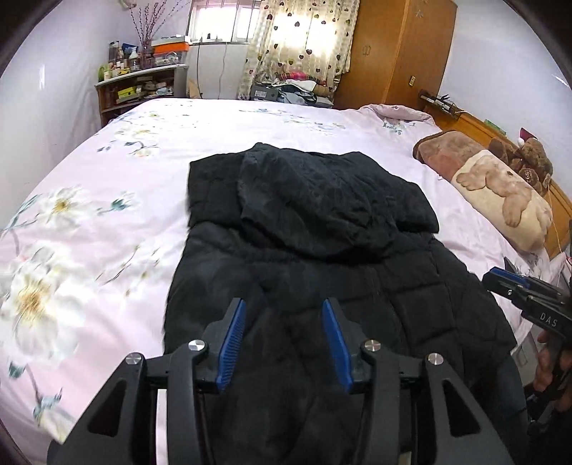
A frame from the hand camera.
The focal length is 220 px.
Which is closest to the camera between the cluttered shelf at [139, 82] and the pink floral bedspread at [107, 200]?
the pink floral bedspread
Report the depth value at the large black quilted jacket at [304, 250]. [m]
0.277 m
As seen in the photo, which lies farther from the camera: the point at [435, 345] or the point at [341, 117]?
the point at [341, 117]
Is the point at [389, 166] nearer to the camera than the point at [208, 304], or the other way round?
the point at [208, 304]
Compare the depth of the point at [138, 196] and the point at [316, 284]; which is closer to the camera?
the point at [316, 284]
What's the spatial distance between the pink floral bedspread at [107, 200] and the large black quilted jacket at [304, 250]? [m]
0.354 m
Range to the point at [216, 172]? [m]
0.321 m
